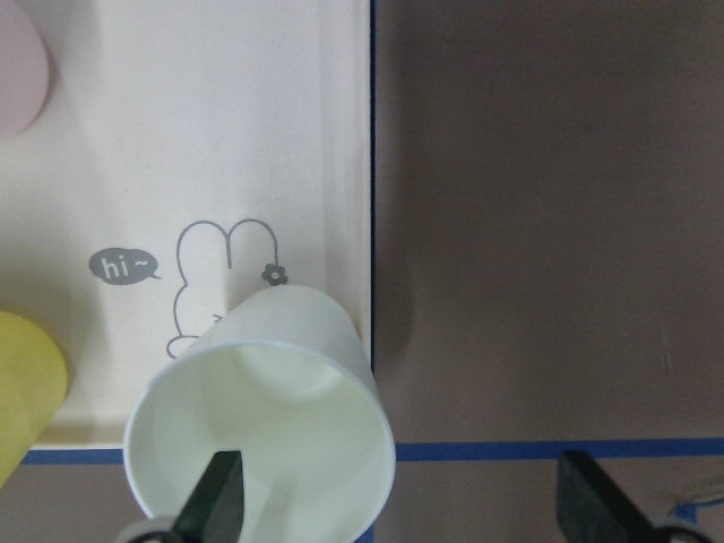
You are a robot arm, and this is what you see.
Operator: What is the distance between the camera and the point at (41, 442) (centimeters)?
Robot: 23.1 centimeters
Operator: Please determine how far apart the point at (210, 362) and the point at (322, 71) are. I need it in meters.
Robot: 0.126 meters
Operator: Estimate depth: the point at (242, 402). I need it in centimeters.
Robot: 22.7 centimeters
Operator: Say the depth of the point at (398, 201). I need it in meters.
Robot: 0.216 meters
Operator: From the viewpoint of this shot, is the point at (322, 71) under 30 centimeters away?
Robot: yes
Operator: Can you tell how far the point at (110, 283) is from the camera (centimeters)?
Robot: 22.2 centimeters
